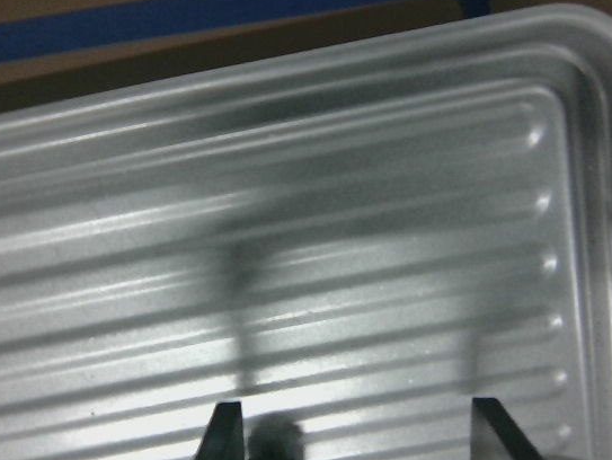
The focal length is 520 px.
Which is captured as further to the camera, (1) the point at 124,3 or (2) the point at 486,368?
(2) the point at 486,368

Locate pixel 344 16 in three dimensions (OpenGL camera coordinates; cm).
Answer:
(1.0, 5.8, -14.3)

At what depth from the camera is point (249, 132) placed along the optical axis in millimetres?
148

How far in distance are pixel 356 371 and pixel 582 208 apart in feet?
0.273

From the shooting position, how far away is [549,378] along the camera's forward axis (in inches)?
6.46

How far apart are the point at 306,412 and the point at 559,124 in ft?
0.378

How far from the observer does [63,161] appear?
150mm

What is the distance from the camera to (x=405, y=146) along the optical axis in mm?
149

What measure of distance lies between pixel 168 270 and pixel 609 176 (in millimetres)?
130

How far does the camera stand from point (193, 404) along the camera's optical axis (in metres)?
0.166

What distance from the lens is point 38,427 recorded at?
168 millimetres

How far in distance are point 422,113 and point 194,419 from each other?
117 millimetres

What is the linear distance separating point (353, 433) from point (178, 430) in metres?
0.056

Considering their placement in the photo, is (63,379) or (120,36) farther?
(63,379)

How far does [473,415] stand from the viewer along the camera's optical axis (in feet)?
0.484

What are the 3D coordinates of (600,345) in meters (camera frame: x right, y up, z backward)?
(0.092, -0.036, -0.161)

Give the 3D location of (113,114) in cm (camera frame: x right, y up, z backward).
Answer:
(-5.4, 3.2, -14.7)

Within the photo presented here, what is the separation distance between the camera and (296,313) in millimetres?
160

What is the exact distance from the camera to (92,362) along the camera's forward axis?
0.535 ft

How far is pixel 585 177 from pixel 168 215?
12.1 cm

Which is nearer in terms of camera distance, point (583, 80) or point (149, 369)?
point (583, 80)
